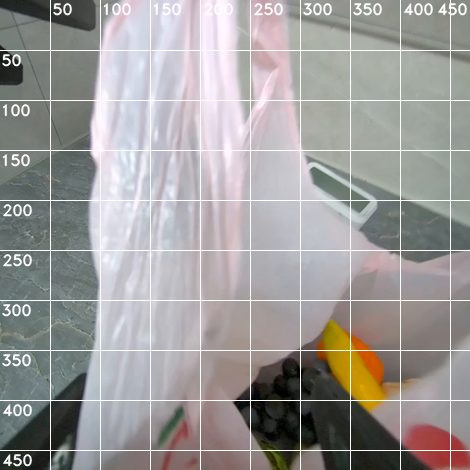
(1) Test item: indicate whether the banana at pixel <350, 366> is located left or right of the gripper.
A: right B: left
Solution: A
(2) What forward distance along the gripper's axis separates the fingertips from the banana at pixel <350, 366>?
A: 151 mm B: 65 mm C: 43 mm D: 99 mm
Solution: D
